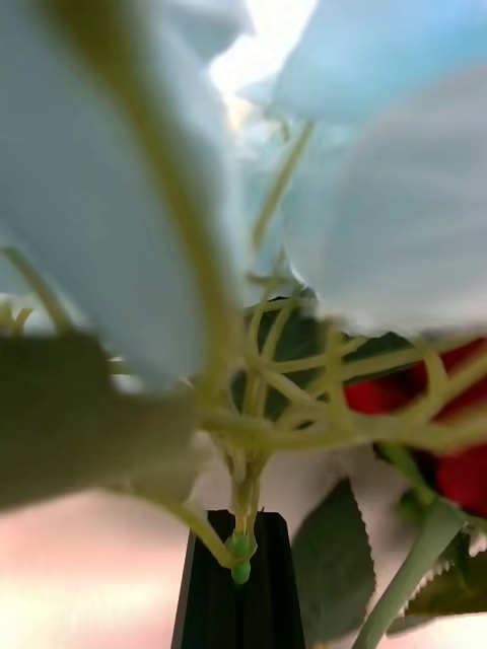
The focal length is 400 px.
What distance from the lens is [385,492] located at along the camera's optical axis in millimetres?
138

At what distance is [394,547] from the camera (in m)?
0.139

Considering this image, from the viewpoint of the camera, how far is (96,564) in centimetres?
12.3

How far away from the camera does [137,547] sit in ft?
0.409

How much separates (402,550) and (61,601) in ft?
0.372

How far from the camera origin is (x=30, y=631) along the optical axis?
0.389 feet

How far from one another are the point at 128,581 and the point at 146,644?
0.068 feet

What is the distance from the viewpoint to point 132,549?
0.124m

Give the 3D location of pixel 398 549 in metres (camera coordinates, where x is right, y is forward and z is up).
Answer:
(0.055, 0.139, -0.079)

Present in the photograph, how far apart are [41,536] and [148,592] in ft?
0.124

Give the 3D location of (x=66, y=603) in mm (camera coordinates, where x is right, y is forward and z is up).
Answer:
(-54, 120, -86)

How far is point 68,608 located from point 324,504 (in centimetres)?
8.6

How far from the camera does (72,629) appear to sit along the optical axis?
120mm

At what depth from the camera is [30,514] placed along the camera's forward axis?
11.9 centimetres

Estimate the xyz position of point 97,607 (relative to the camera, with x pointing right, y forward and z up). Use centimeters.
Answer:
(-4.4, 12.2, -8.8)

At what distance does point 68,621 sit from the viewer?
120 millimetres
